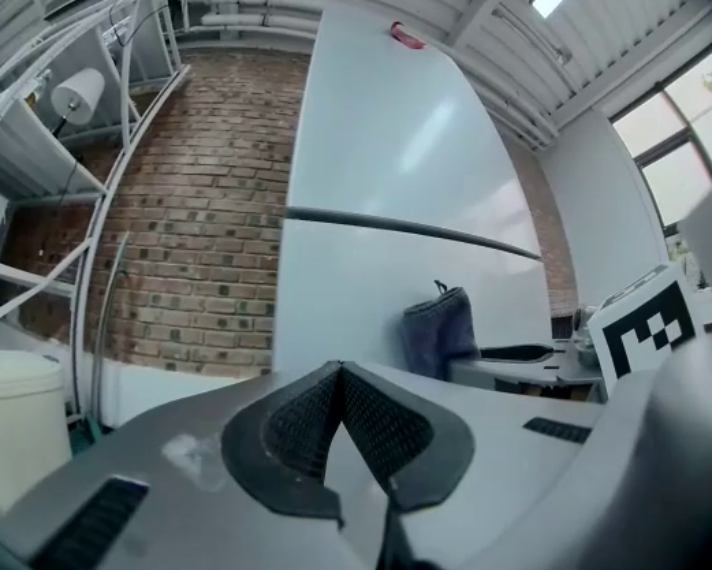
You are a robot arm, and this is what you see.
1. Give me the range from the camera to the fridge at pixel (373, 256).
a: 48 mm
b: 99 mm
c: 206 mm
c
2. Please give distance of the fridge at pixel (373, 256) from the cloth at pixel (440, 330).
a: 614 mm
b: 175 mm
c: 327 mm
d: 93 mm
d
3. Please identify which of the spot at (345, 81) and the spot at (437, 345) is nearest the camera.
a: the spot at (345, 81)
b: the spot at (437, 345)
b
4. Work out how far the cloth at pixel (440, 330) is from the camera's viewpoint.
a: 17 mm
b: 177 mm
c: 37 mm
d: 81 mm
b
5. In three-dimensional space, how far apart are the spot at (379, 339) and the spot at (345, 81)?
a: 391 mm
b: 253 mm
a
